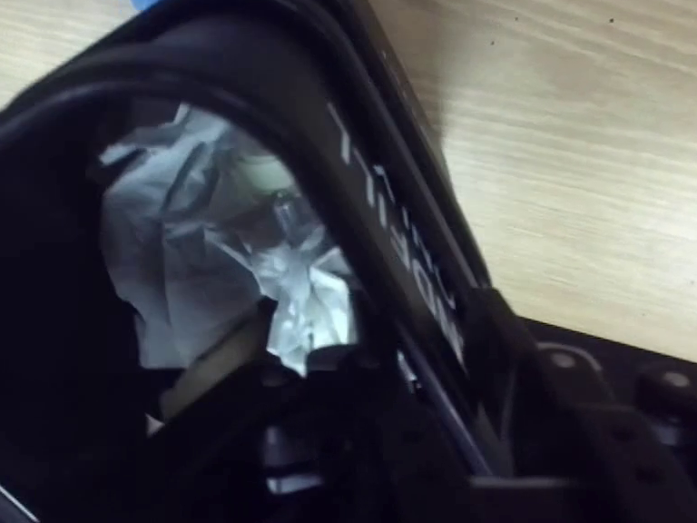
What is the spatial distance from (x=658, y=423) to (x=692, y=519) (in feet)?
0.14

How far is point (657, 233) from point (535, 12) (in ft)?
0.53

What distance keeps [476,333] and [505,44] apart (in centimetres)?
25.7

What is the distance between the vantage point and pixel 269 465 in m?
0.12

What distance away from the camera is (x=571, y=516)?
92mm

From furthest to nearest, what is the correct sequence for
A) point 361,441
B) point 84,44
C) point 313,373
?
point 84,44, point 313,373, point 361,441

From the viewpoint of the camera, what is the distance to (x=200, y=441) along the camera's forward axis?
0.10 meters

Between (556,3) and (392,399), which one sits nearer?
(392,399)

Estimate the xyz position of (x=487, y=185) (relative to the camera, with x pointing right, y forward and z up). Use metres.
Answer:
(0.086, 0.419, 0.047)

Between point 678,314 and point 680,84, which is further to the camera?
point 678,314

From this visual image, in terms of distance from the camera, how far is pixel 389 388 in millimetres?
119

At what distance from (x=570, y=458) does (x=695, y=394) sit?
0.03 meters

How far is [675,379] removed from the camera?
125mm

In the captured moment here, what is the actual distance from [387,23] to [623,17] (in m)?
0.12

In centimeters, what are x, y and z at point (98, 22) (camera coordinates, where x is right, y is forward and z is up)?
(-14.8, 38.5, 14.2)

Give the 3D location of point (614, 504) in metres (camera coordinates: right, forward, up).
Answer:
(0.034, 0.088, -0.031)

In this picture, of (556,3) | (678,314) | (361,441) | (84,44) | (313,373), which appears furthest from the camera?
(678,314)

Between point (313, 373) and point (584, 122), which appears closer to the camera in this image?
point (313, 373)

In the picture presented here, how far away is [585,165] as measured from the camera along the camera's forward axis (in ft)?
1.34

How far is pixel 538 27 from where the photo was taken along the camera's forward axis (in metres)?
0.37

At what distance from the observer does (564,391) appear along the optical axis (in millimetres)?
121

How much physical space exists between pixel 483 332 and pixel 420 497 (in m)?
0.08

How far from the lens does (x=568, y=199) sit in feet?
1.38
